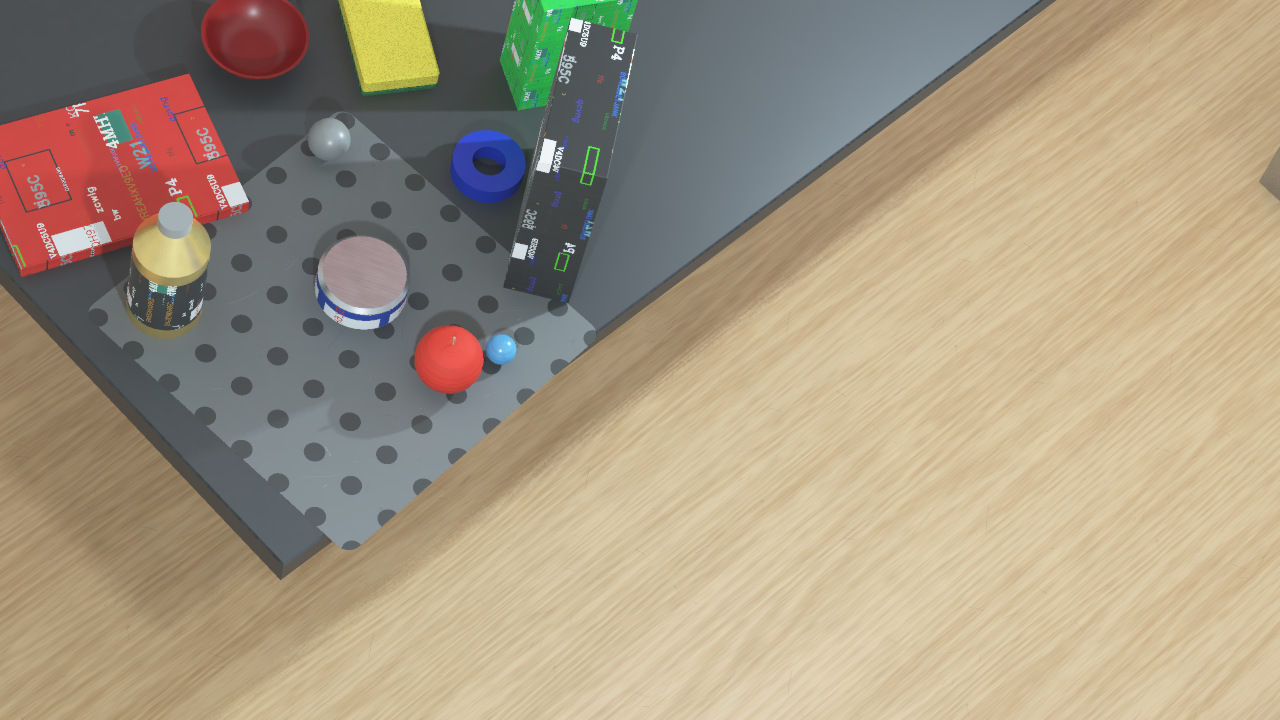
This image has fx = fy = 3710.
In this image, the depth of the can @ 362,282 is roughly 3.37 metres.
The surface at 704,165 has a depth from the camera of 3.55 metres.
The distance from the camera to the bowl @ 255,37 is 3.53 metres.
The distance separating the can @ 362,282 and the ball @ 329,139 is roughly 0.16 metres.
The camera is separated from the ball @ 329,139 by 3.44 metres.
